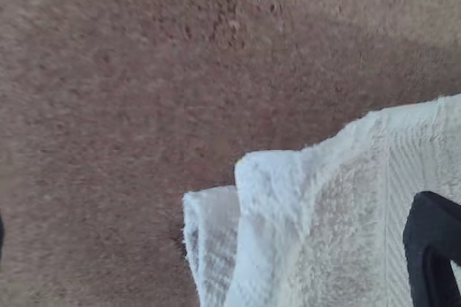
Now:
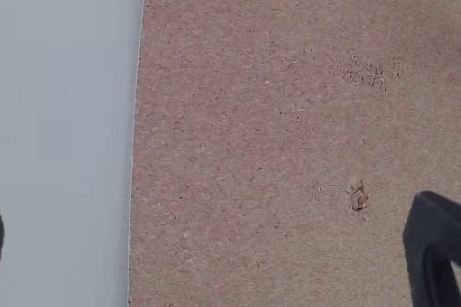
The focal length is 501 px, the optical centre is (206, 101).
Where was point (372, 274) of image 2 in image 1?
out of view
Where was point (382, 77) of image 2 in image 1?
[235, 20]
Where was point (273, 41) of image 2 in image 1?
out of view
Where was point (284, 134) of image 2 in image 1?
[39, 159]
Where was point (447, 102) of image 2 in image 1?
[380, 50]
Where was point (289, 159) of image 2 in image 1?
[54, 198]
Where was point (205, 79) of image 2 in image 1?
out of view
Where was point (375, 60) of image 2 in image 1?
out of view
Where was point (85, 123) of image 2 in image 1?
out of view
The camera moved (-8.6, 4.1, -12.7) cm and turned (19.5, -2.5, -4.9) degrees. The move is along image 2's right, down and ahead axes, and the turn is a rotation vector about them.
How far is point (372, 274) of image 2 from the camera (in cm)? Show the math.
In image 1: out of view, so can't triangulate
Depth ≈ 25.1 cm
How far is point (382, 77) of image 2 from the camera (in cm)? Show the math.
In image 1: (235, 20)
Lens distortion: too large to triangulate
Depth ≈ 27.0 cm
